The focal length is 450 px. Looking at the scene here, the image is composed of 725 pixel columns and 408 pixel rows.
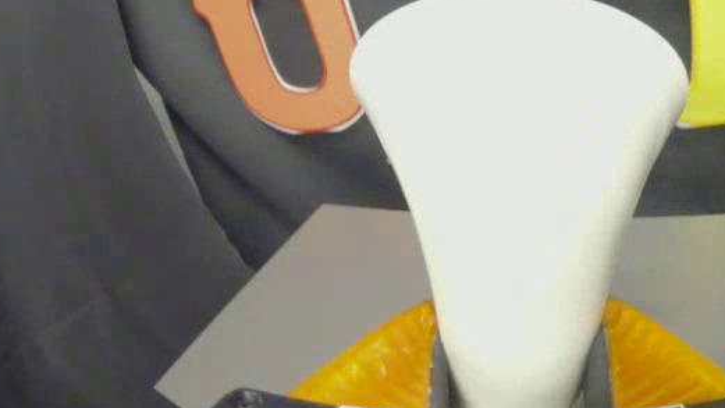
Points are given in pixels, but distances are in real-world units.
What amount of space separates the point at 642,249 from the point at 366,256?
0.218m

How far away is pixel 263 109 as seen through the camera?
25.67 inches

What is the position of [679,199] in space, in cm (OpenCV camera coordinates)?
(36.6, 0.9, 43.4)

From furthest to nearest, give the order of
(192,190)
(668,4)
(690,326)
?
1. (192,190)
2. (668,4)
3. (690,326)

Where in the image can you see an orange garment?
(651, 362)

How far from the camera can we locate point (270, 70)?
1.975 feet

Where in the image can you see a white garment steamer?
[519,167]

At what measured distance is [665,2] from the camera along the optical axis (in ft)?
1.039

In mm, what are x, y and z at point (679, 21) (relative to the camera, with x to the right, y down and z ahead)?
(302, -201, 321)

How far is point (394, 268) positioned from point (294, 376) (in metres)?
0.133

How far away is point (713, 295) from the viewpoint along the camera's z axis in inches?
8.24

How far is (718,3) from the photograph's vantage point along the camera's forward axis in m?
0.277

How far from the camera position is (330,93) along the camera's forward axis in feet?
1.890

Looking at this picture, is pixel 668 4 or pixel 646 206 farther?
pixel 646 206

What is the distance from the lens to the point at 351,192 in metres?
0.671

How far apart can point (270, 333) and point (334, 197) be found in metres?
0.387

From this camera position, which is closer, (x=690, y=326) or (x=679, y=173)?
(x=690, y=326)

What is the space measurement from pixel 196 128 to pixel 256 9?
270 millimetres

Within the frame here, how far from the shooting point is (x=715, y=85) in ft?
1.083
